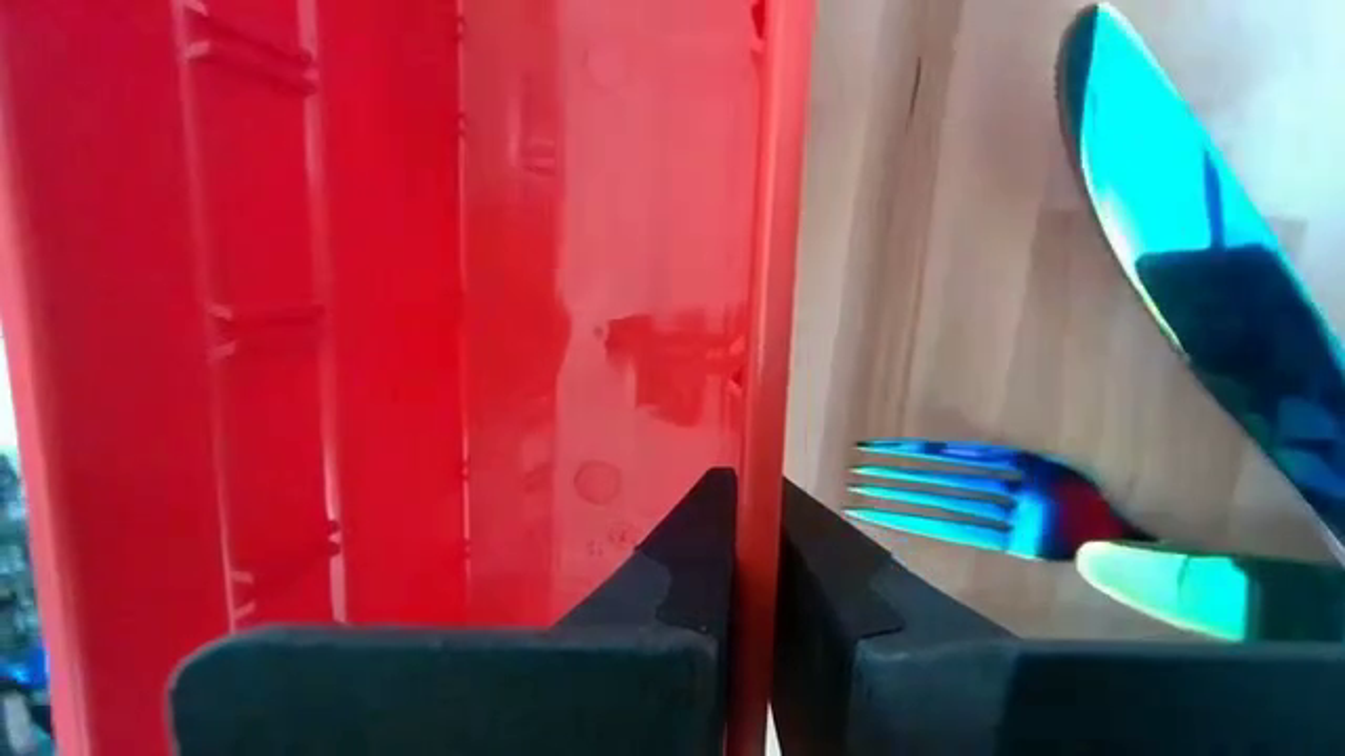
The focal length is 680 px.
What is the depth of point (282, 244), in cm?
13.1
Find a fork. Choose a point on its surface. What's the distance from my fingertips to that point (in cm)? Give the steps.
Where the fingertips would meet: at (742, 503), depth ≈ 11.0 cm
Fork: at (957, 498), depth ≈ 16.2 cm
Ahead = object depth − fingertip depth = 16.2 − 11.0 = 5.2 cm
Right of the fingertips ≈ 5.7 cm
Down from the fingertips ≈ 0.8 cm
Distance = √(ahead² + right² + down²) = √(5.2² + 5.7² + 0.8²) = 7.8 cm
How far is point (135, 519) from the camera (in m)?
0.105
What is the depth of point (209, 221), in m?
0.116
